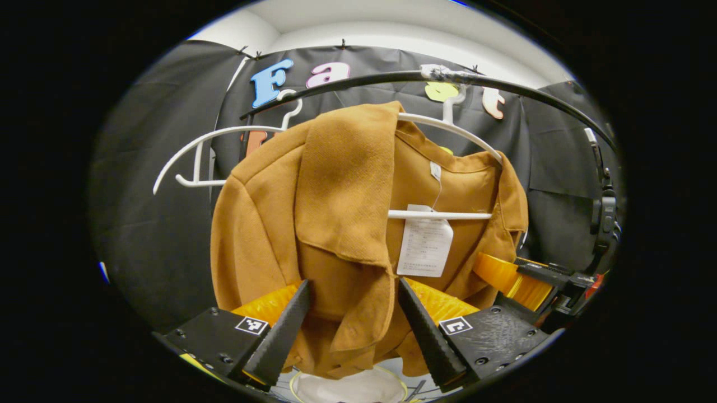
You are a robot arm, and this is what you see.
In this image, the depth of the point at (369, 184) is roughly 97 mm.
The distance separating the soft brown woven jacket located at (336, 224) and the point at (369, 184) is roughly 31 mm.
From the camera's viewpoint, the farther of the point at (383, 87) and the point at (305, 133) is the point at (383, 87).
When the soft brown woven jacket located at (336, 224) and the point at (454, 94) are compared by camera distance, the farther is the point at (454, 94).
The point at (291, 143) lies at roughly 102 mm from the camera.
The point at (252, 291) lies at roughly 100 mm from the camera.
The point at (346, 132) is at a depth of 96 mm.
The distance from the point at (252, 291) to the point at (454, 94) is 934 mm.
